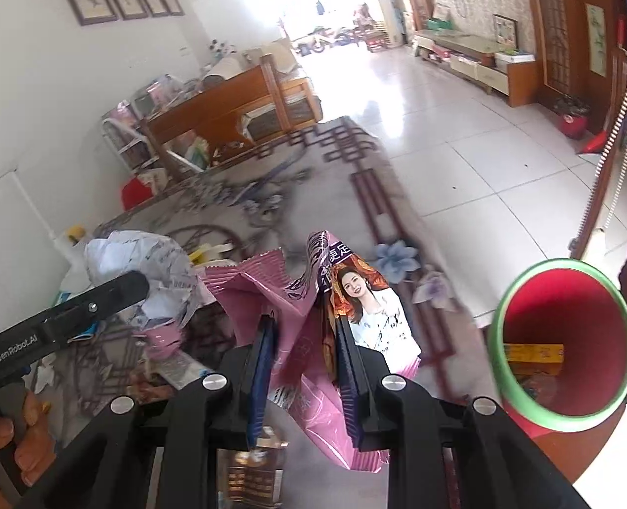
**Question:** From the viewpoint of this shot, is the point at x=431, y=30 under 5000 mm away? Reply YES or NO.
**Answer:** YES

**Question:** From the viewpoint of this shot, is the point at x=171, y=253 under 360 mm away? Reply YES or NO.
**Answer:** YES

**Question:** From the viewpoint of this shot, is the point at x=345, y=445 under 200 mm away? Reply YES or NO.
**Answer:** YES

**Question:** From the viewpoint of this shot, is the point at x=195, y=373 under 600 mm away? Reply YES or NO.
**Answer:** YES

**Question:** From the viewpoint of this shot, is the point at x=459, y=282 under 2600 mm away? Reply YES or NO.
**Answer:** YES

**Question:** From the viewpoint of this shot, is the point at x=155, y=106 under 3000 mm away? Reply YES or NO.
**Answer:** YES

